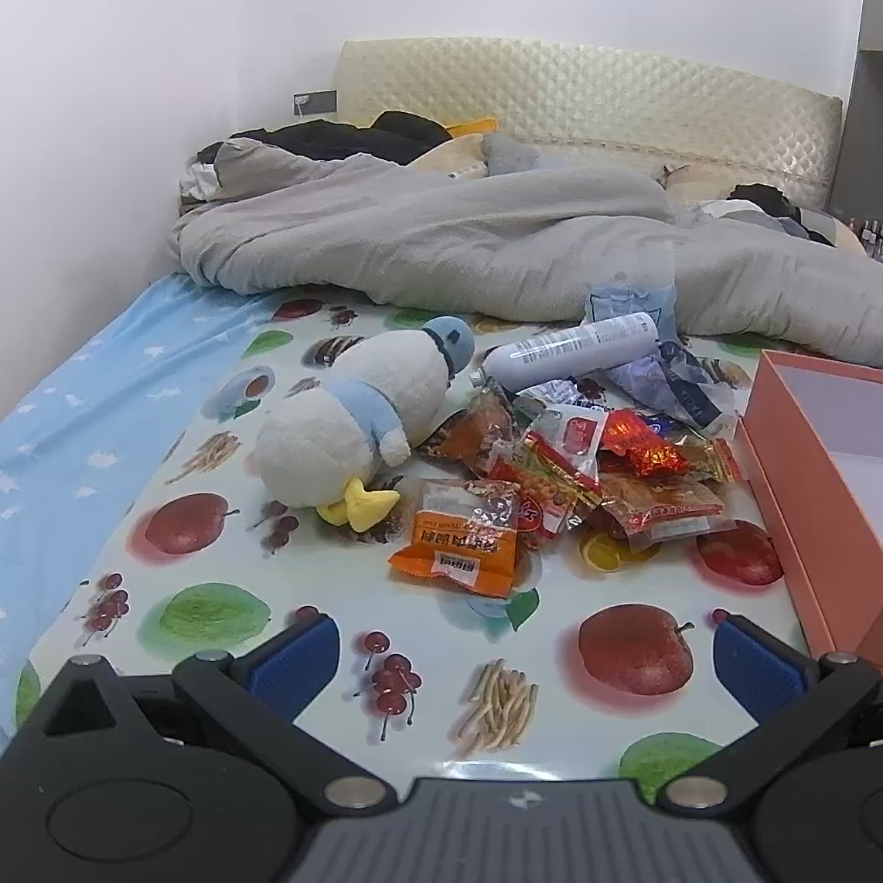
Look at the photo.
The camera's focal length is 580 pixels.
distance camera to the orange snack packet near (465, 521): 46.1 cm
the orange snack packet near (465, 521) → the plush duck near (324, 441) length: 12.9 cm
far object the quilted cream headboard vs the plush duck: the quilted cream headboard
the orange snack packet near (465, 521) real width: 8.4 cm
